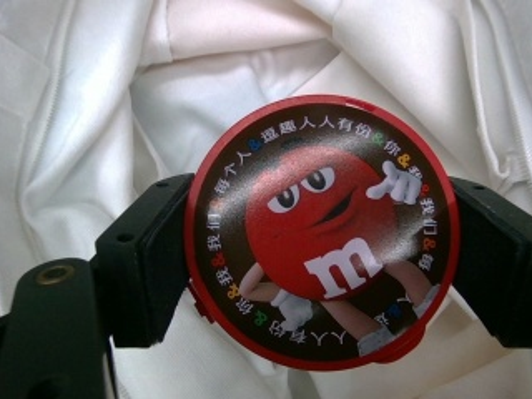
How much jaw opening does the round red candy tin require?
=> 0.061 metres.
Which sits closer to the camera, the round red candy tin or the white tote bag, in this frame?
=> The round red candy tin.
